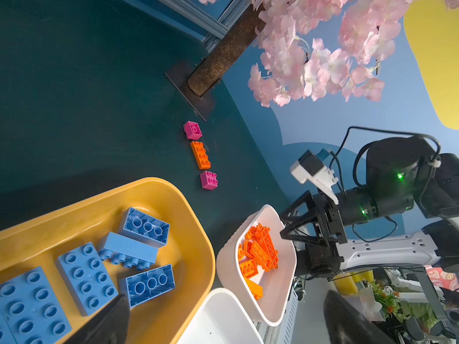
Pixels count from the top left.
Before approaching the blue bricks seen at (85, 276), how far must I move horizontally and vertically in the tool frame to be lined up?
5.6 inches left; 3.0 inches down
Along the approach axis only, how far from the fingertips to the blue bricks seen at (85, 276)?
Roughly 3.2 inches
